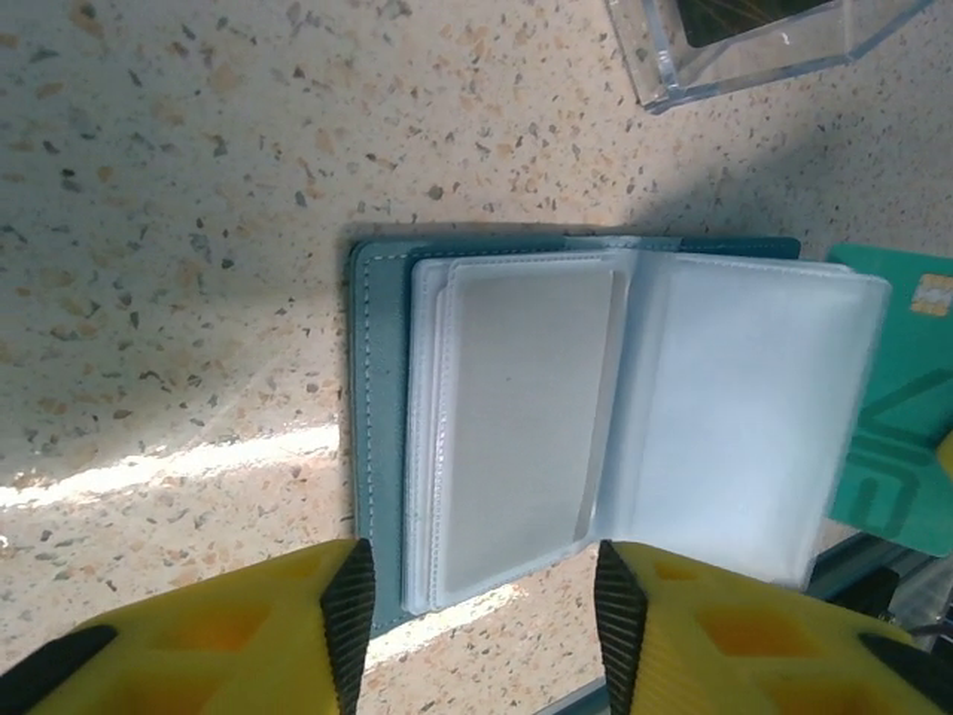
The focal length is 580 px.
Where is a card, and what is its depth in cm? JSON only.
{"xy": [894, 402], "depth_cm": 17.1}
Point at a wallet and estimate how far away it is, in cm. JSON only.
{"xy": [380, 447], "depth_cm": 13.6}
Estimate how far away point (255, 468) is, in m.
0.127
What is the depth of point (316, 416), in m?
0.132
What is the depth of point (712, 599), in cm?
6.9
